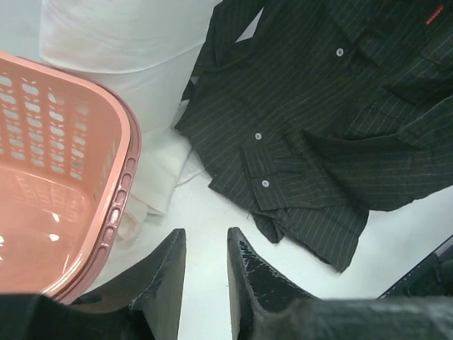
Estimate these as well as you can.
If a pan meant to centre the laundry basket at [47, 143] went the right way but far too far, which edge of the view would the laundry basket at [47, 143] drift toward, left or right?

right

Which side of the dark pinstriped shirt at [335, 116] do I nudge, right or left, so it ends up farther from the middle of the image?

left

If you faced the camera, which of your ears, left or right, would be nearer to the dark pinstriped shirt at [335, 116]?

left

